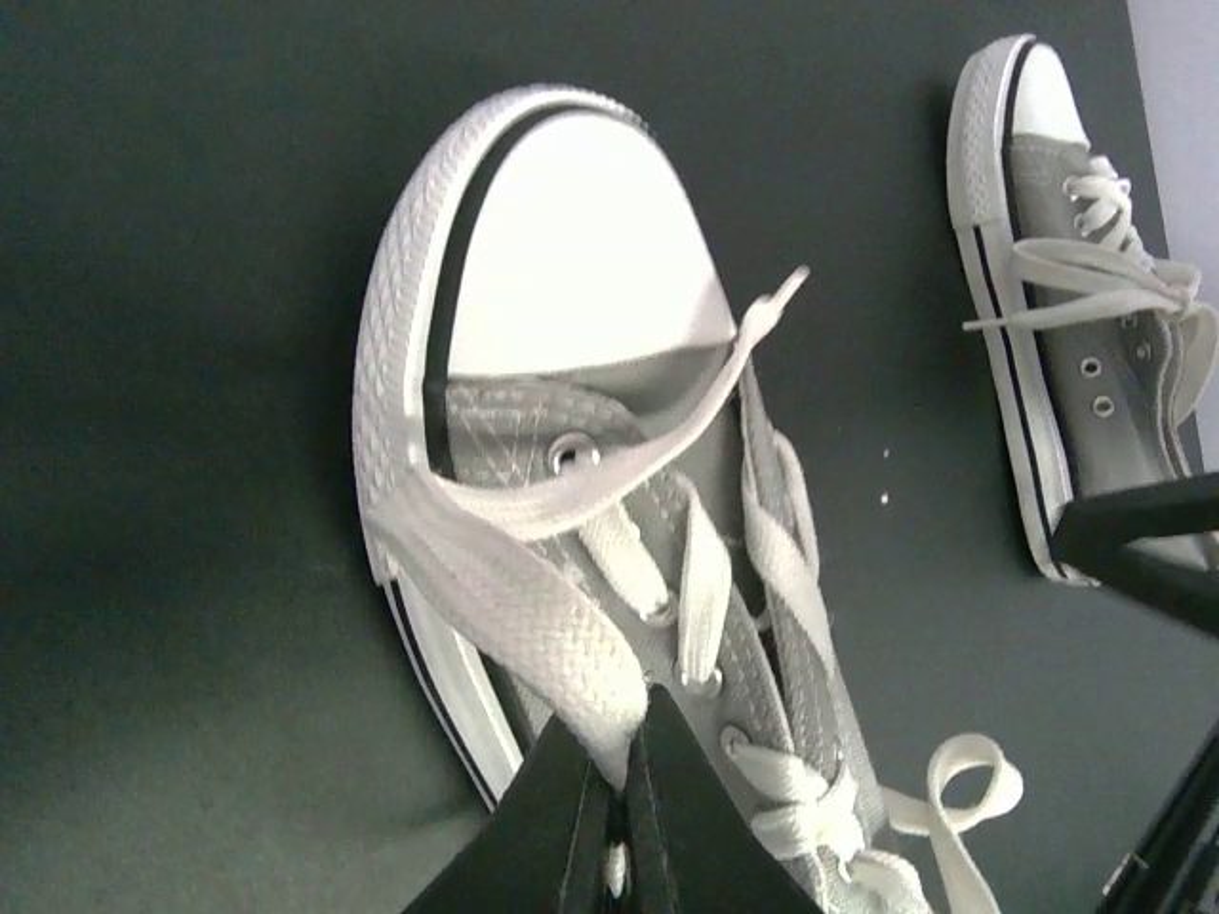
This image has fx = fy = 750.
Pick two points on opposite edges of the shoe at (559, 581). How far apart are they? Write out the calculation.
Actual size ≈ 8.6 cm
Edge pixels: (406, 647), (802, 478)
Apparent size = √((802 − 406)² + (647 − 478)²) = 431 px
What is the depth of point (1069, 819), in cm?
35.5
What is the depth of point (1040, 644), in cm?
35.3
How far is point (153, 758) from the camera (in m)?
0.12
